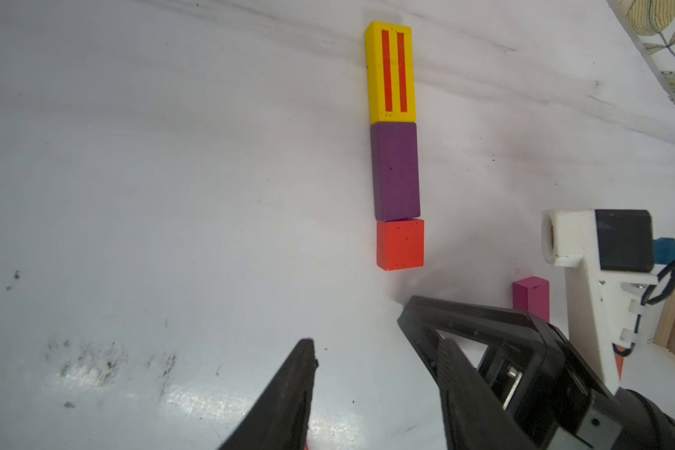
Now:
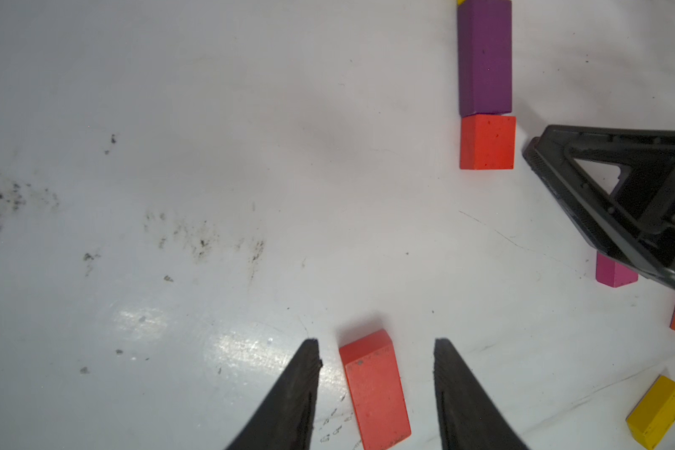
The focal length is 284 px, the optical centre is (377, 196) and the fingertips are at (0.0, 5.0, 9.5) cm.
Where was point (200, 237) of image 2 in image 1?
[107, 359]
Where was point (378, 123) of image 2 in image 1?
[296, 232]
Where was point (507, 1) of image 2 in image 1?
[411, 124]
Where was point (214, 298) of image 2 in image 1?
[119, 418]
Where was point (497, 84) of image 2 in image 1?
[405, 194]
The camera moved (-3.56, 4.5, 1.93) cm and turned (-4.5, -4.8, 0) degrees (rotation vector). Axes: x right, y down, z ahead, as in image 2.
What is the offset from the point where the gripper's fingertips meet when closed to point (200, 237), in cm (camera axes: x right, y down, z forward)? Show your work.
Same point in image 1: (107, 359)
Lens distortion: small, but non-square pixels can throw off triangulation
Estimated depth ≈ 13.5 cm
Right of the camera = (x - centre x) · depth / focal length = (200 - 377) · 13.5 / 284 = -8.4 cm
Down from the camera = (y - centre y) · depth / focal length = (237 - 196) · 13.5 / 284 = 1.9 cm
From the fingertips = (right, down, depth) - fingertips = (-8.4, 1.9, 13.5) - (0.0, 5.0, 9.5) = (-8.4, -3.1, 4.0) cm
Between the fingers? no
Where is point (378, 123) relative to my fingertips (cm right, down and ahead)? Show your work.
Same point in image 1: (296, 232)
Lens distortion: small, but non-square pixels can throw off triangulation
Estimated depth ≈ 15.8 cm
Right of the camera ≈ 0.0 cm
Down from the camera ≈ -3.8 cm
From the fingertips = (right, down, depth) - fingertips = (0.0, -3.8, 15.8) - (0.0, 5.0, 9.5) = (0.0, -8.8, 6.3) cm
Between the fingers? no
